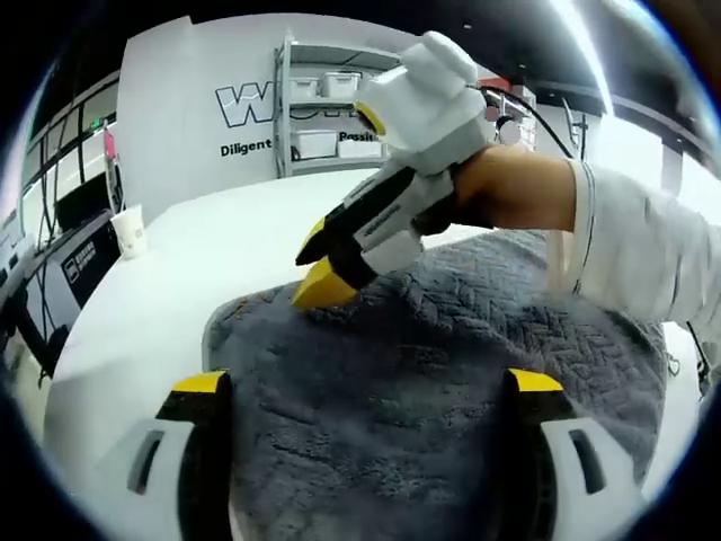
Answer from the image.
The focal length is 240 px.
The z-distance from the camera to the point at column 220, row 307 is 6.9 inches.
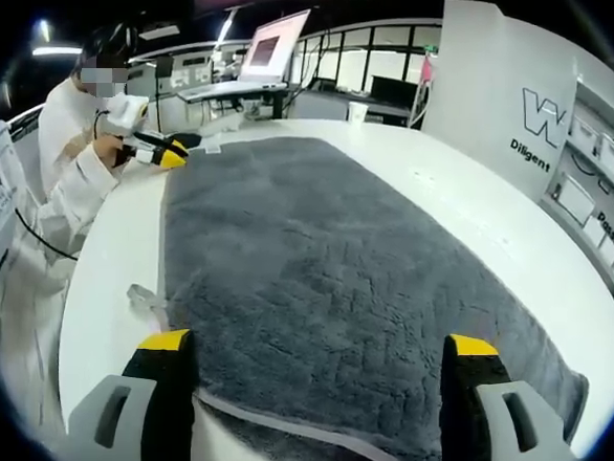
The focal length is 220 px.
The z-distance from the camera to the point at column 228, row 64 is 154.3 inches.
